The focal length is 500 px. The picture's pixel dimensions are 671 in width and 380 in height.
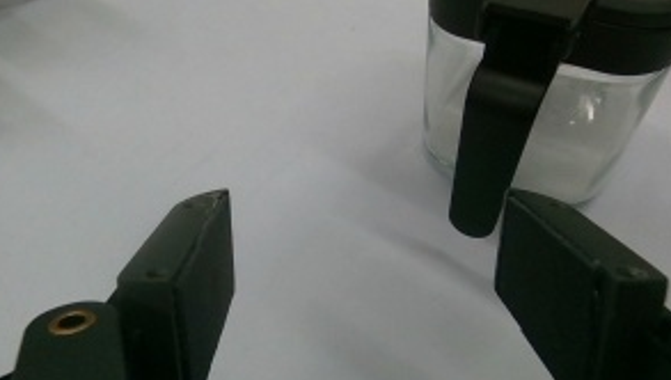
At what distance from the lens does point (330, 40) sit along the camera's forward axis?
265 mm

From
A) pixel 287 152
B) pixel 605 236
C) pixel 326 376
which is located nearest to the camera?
pixel 605 236

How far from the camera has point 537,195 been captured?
0.097 meters

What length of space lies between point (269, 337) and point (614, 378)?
0.120 m

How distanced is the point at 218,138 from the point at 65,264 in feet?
0.275

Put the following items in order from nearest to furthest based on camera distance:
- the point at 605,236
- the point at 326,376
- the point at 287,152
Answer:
the point at 605,236, the point at 326,376, the point at 287,152

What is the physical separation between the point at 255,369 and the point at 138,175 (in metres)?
0.108

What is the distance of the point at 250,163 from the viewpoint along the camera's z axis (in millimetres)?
219

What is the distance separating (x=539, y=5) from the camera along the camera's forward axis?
12.1cm

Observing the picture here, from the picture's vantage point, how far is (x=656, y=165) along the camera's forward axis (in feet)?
0.645

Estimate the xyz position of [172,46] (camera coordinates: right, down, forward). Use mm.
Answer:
(-91, -80, 277)

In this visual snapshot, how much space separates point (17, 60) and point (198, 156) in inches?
5.88

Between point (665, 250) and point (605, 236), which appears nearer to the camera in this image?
point (605, 236)

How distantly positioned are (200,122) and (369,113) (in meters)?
0.081

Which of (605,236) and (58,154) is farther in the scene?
(58,154)

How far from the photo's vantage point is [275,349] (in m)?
0.169

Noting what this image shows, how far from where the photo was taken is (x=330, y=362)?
0.164 m

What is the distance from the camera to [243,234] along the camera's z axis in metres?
0.198

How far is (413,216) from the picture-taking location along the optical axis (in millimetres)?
195

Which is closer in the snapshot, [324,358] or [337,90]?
[324,358]

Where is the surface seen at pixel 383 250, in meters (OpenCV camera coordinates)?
(0.018, 0.023, 0.187)

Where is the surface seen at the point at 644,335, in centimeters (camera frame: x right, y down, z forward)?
(4.4, 2.1, 7.1)

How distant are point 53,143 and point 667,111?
28.0cm
